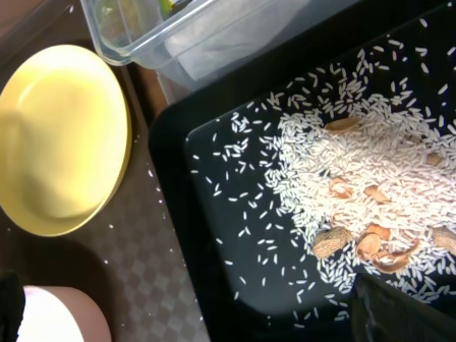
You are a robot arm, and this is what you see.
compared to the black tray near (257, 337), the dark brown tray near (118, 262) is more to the left in this shot.
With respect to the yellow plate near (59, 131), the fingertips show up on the right side of the frame.
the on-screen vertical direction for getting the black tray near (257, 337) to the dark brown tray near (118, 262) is up
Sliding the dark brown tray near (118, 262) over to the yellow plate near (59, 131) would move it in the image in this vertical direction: up.
